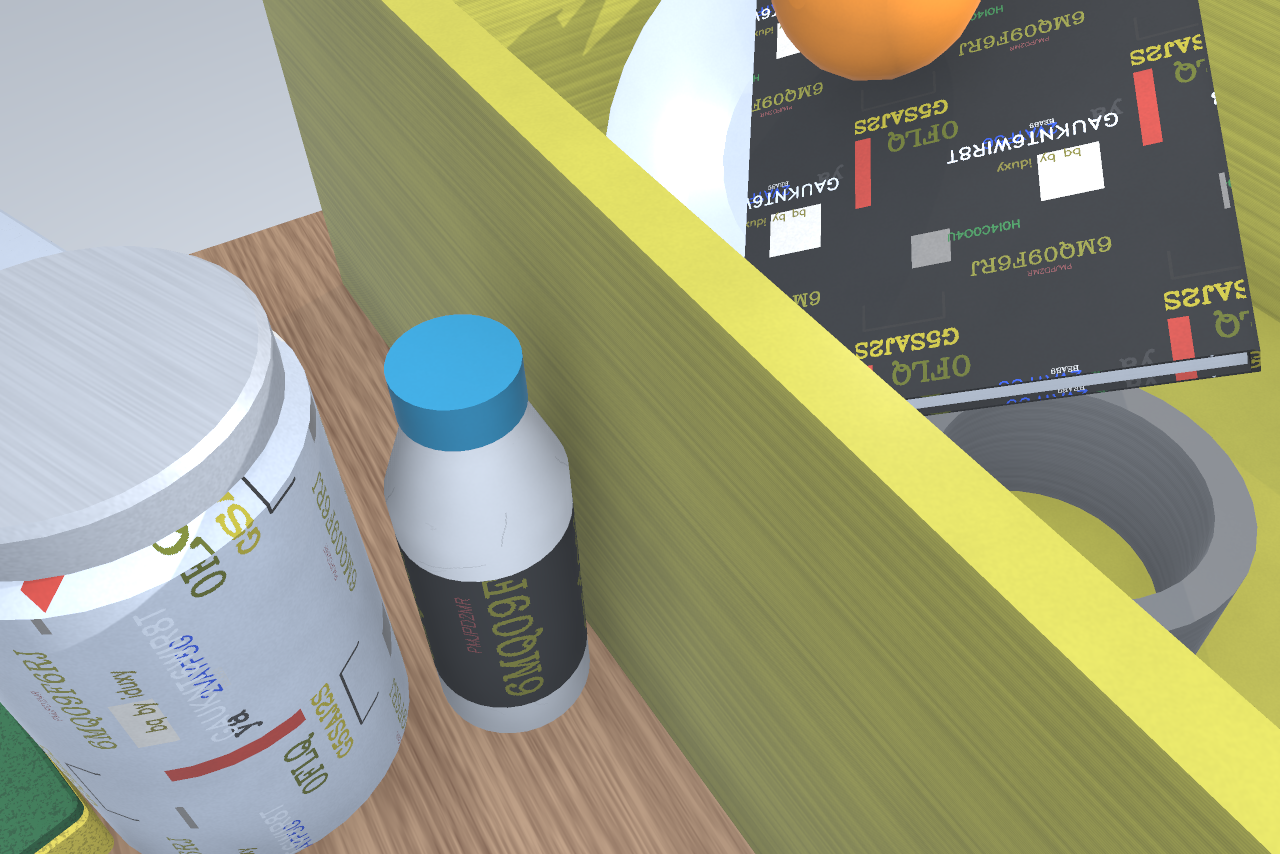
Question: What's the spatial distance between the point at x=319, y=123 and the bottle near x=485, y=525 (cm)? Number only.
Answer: 18.6

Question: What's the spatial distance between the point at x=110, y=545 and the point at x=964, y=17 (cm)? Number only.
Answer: 24.8

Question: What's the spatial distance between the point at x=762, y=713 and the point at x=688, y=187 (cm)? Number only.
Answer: 21.9

